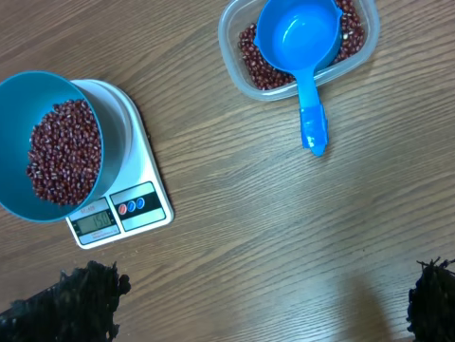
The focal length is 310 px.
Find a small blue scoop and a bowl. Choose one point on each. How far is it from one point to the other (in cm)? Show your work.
Small blue scoop: pixel (298, 38), depth ≈ 35.1 cm
Bowl: pixel (20, 101), depth ≈ 36.7 cm
Gap in the image plane ≈ 34.0 cm
Depth gap = 36.7 − 35.1 = 1.6 cm
Total distance = √(gap in the image plane² + depth gap²) = √(34.0² + 1.6²) = 34.0 cm
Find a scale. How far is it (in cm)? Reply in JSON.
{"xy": [132, 210], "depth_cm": 41.6}
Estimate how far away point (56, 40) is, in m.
0.442
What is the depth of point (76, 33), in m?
0.436
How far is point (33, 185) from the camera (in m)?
0.386
